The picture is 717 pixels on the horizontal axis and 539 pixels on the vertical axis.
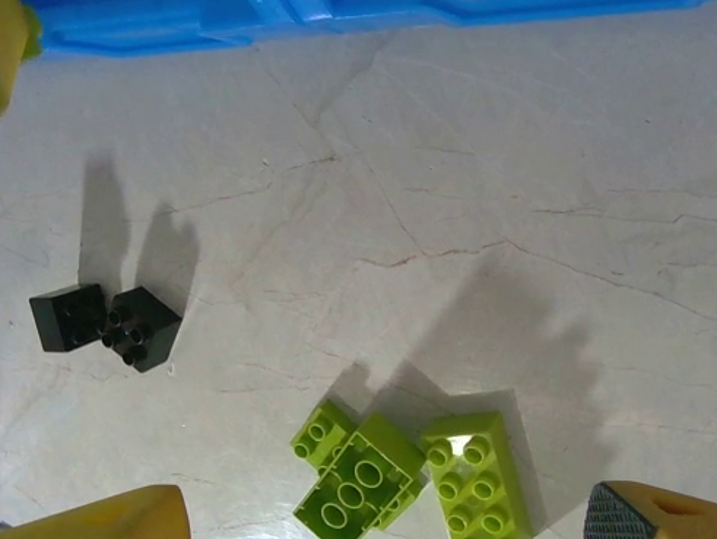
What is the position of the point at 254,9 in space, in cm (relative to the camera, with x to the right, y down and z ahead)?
(-3.3, -8.2, 18.6)

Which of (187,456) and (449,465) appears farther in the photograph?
(187,456)

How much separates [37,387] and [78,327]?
105mm

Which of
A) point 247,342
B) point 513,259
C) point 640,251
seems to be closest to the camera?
point 640,251

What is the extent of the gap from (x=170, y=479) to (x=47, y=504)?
0.456 feet

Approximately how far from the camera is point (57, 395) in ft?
1.25

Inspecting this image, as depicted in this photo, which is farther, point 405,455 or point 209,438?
point 209,438

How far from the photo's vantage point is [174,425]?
0.34 m

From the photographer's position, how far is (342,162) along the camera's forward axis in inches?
9.86

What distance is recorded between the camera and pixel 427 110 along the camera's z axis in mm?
229

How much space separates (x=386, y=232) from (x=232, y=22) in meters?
0.10

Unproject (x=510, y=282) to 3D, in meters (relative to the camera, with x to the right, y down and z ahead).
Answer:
(0.061, 0.005, 0.229)

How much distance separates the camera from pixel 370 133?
24.2cm

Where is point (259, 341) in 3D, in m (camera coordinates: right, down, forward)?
(-0.050, 0.037, 0.294)

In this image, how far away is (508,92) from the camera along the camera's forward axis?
0.701ft

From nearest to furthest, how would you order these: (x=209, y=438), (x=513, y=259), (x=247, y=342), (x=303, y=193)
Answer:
(x=513, y=259), (x=303, y=193), (x=247, y=342), (x=209, y=438)

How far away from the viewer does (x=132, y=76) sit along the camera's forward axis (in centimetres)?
29.0

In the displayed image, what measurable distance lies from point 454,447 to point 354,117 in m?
0.14

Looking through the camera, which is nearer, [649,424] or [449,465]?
[649,424]

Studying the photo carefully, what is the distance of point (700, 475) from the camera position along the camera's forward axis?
0.21 meters

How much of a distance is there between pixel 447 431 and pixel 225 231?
0.14 meters

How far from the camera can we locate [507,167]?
0.22 metres

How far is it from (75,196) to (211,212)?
0.10 metres
